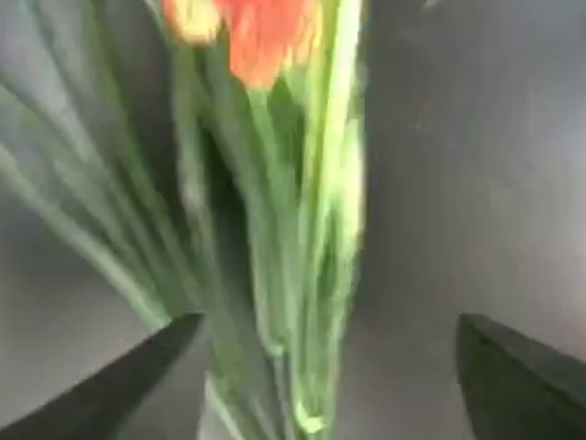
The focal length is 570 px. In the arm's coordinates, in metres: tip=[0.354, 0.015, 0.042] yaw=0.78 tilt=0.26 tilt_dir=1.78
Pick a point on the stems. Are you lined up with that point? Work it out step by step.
Stems: pixel (295, 252)
Going straight down, the gripper lands at: (315, 303)
Error right in the picture ≈ -0.006 m
Error up in the picture ≈ 0.013 m
Picture right, in the arm's axes = (cos(yaw), sin(yaw)) = (cos(0.78), sin(0.78)) = (0.711, 0.703)
Picture up, in the arm's axes = (-sin(yaw), cos(yaw)) = (-0.703, 0.711)
Move = error right × picture right + error up × picture up = -0.006 × (0.711, 0.703) + 0.013 × (-0.703, 0.711) = (-0.013, 0.005) m
Goal = tip + move = (0.354, 0.015) + (-0.013, 0.005) = (0.341, 0.020) m
Length of the move = √((-0.013)² + 0.005²) = 0.014 m
Lined up (within 0.02 m)? 0.014 < 0.02, so yes
